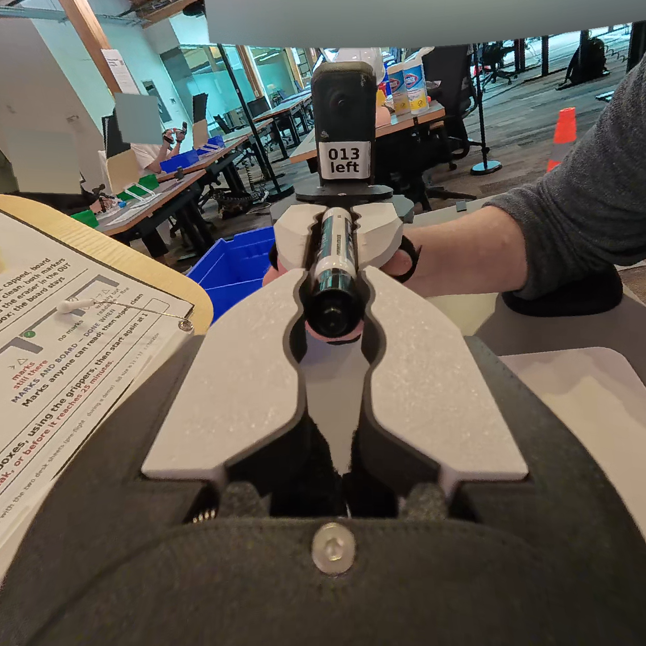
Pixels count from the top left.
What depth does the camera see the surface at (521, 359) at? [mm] 384
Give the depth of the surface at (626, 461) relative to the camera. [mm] 280
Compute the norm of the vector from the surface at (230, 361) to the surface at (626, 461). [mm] 336
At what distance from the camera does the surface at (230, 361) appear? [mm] 86
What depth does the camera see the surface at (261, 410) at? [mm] 74
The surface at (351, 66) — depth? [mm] 222
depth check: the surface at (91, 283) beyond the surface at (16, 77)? No.
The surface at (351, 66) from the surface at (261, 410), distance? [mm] 238
